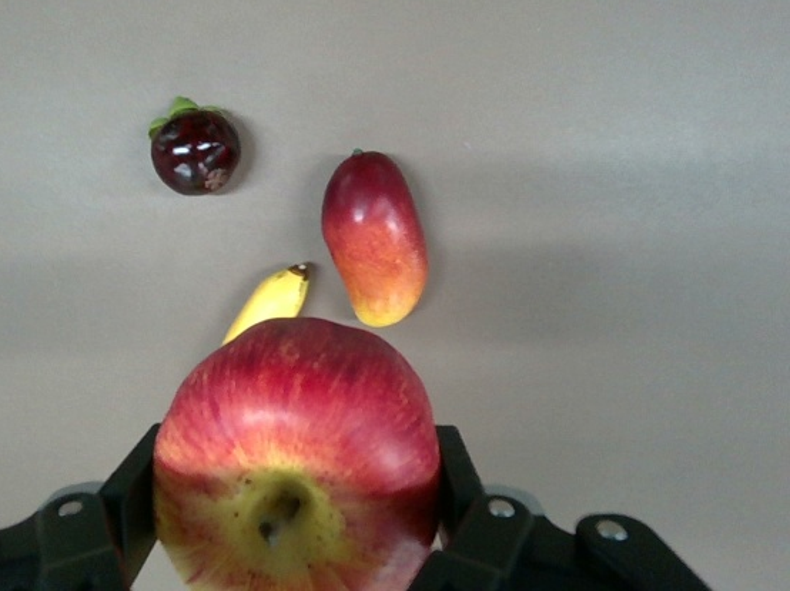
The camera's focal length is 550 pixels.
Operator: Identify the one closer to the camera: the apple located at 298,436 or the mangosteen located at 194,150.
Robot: The apple.
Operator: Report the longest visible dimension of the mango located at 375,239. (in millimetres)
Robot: 117 millimetres.
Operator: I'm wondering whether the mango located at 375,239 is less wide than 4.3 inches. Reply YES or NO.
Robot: YES.
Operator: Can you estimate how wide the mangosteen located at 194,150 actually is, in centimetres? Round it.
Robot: 6 centimetres.
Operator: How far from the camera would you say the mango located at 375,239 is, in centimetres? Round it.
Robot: 36 centimetres.
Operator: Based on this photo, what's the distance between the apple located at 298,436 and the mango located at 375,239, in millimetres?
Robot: 250 millimetres.
